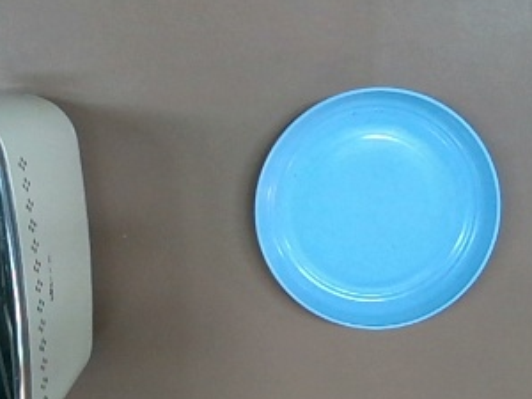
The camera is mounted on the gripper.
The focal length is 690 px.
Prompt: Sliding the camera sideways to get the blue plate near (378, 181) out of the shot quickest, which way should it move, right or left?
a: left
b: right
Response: a

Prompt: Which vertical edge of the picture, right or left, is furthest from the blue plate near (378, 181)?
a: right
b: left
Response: b

